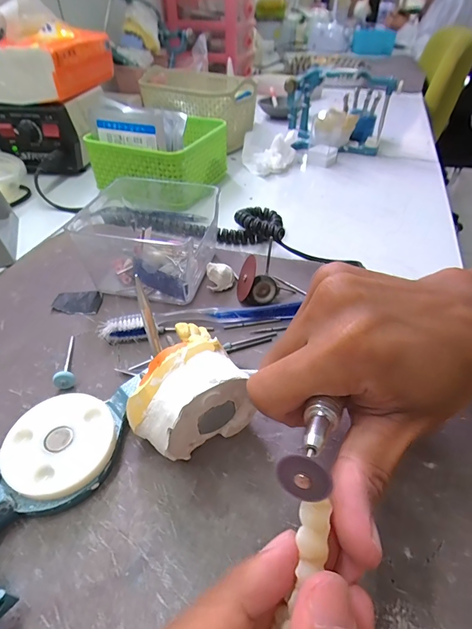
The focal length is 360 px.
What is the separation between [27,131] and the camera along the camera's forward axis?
17.45 inches

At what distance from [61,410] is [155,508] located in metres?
0.07

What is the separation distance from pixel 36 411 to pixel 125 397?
0.159ft

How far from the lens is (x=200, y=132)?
0.47 metres

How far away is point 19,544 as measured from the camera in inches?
6.53

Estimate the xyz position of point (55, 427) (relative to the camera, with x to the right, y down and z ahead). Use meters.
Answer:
(-0.097, 0.061, 0.192)

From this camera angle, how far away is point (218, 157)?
446mm

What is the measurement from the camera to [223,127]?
1.428 ft

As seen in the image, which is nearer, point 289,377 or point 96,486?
point 289,377

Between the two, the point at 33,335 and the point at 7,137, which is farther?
the point at 7,137

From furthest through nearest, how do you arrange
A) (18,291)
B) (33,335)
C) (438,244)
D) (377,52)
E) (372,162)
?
(377,52) > (372,162) > (438,244) > (18,291) > (33,335)

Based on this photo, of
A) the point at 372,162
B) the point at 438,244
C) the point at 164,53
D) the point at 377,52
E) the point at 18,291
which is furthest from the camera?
the point at 377,52

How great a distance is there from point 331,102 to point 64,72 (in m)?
0.59

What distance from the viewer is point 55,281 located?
1.016ft

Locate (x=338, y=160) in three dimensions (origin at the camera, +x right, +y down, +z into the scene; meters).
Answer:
(0.151, -0.225, 0.525)

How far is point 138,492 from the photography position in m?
0.18

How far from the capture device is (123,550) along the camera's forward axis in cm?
16.4

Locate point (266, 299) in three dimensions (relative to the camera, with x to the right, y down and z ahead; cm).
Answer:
(2.4, -1.2, 28.4)

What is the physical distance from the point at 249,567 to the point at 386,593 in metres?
0.09

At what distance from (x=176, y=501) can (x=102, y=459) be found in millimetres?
44

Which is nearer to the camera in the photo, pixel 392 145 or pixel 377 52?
pixel 392 145

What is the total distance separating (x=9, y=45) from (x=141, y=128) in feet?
0.63

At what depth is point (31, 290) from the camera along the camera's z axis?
30.1cm
